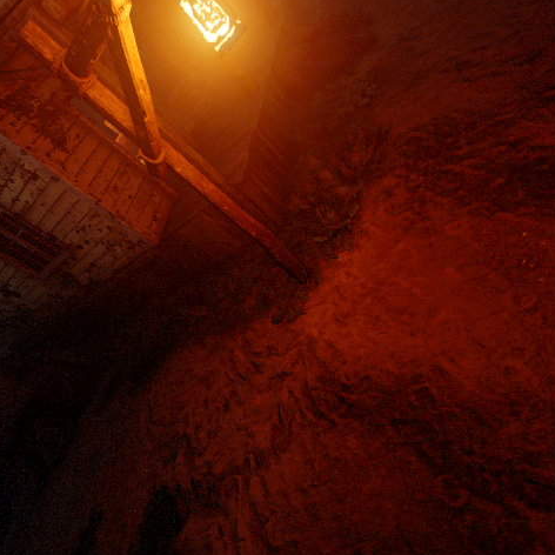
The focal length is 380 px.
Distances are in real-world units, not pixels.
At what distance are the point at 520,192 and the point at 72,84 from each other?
3.73m

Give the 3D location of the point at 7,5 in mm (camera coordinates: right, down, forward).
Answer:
(-2700, -2706, 3765)

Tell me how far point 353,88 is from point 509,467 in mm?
6068

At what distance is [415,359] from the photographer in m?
3.02

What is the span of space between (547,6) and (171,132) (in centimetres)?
439

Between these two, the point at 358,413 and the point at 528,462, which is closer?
the point at 528,462

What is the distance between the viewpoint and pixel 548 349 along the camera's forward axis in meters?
2.44

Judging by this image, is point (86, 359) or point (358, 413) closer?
point (358, 413)

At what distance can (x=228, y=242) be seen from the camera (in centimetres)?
590

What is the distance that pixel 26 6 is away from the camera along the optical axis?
12.2ft

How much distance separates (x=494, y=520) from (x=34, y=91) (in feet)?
23.4

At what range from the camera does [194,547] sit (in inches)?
132

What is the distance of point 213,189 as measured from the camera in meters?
3.73

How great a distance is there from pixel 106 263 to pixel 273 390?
4.28 meters

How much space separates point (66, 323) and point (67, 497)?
4139mm

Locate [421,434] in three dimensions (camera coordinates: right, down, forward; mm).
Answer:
(1004, 1106, 2640)

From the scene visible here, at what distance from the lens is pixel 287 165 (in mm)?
6461

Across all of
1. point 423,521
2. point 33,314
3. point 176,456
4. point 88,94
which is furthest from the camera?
point 33,314

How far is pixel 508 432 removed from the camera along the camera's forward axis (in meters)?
2.30

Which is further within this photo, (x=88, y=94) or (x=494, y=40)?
(x=494, y=40)

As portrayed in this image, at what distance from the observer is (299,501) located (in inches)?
116

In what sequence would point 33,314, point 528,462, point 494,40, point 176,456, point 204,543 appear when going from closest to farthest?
point 528,462 → point 204,543 → point 176,456 → point 494,40 → point 33,314

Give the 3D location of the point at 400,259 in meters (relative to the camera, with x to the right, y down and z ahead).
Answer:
(1.19, -0.17, 3.75)
